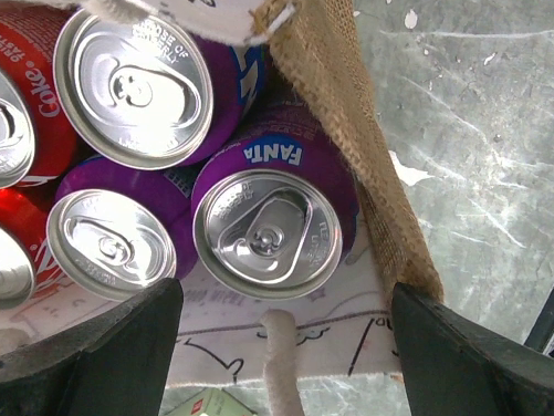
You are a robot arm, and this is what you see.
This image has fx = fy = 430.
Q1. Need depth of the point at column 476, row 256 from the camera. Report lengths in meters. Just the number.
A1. 0.282

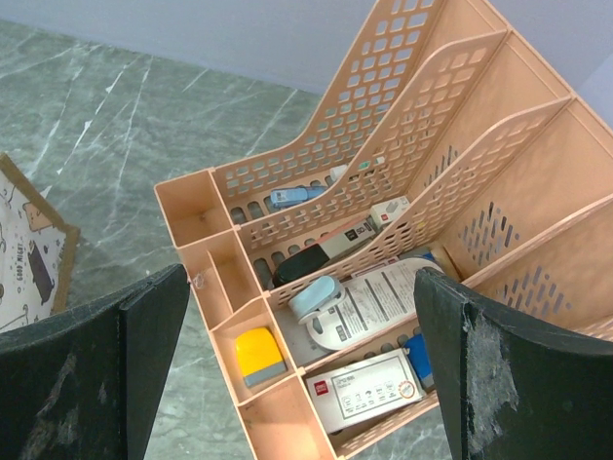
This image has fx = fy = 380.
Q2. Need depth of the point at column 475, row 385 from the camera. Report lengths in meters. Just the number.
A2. 0.098

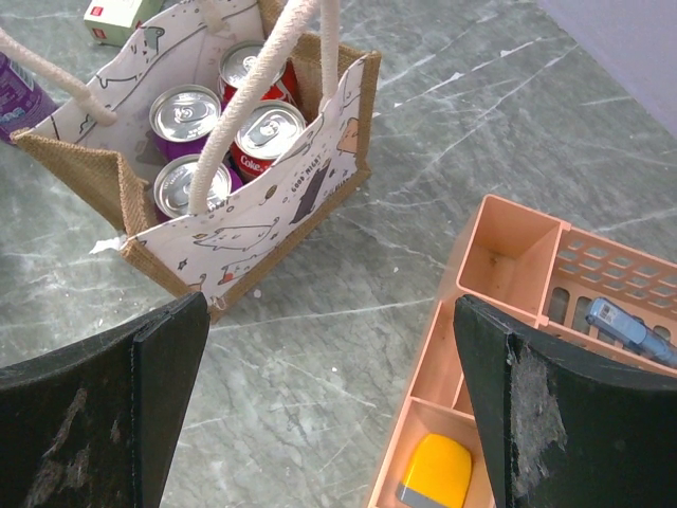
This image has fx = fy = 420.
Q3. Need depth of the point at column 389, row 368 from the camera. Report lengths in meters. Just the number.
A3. 0.363

